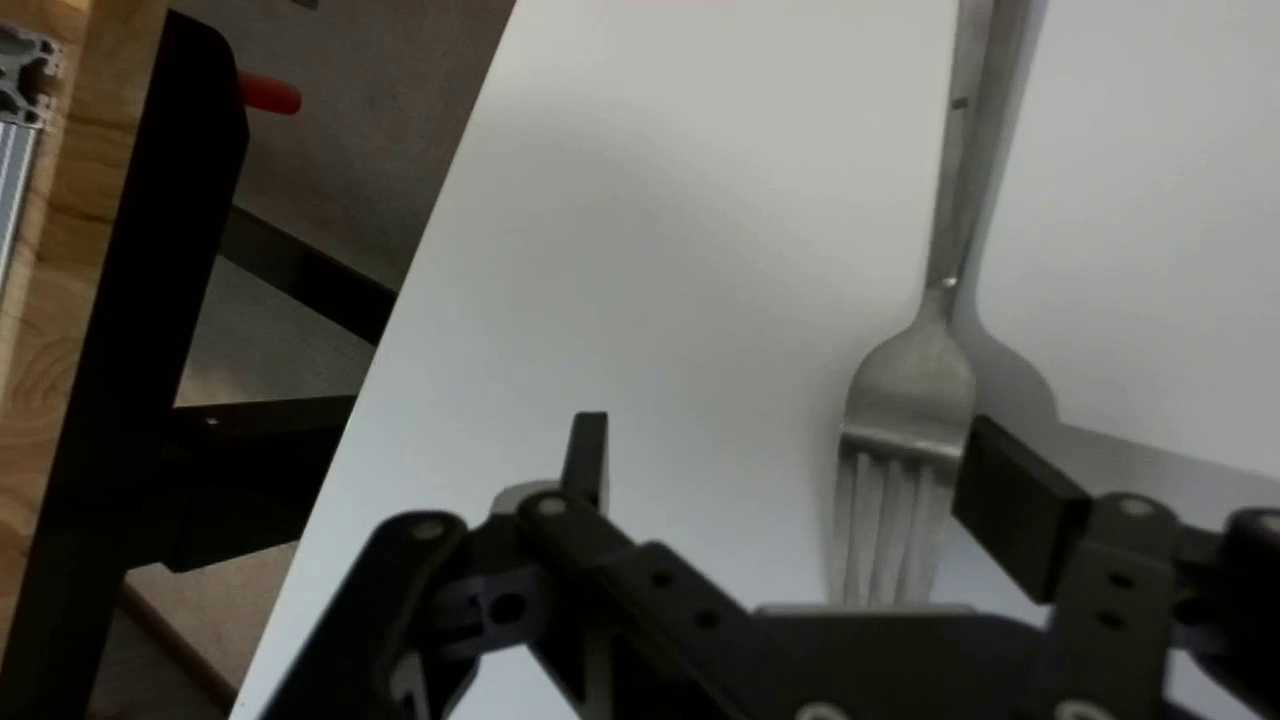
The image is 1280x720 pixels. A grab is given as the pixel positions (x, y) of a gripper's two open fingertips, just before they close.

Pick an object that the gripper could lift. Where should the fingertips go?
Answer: [[793, 439], [1004, 483]]

